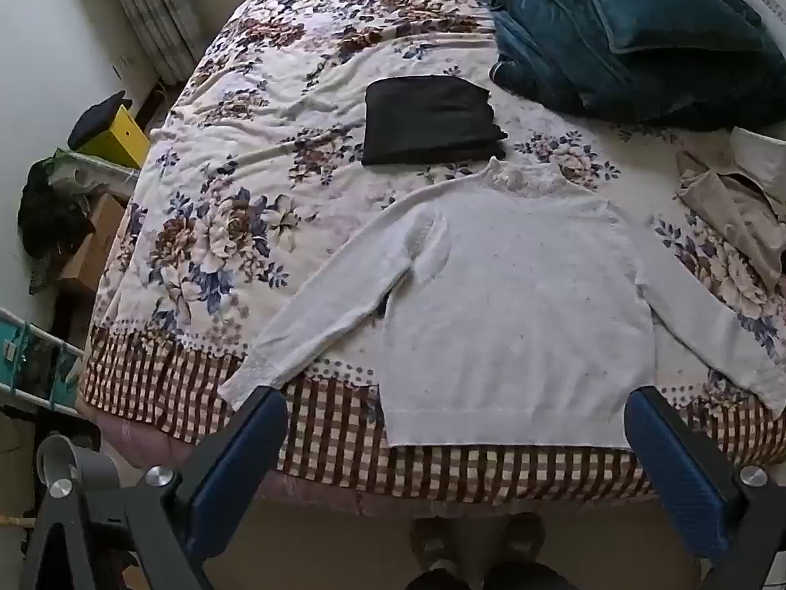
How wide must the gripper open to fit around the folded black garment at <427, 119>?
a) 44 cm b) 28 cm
b)

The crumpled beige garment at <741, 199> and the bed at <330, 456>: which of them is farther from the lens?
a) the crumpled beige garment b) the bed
a)

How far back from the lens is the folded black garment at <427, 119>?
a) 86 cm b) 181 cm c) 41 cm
a)

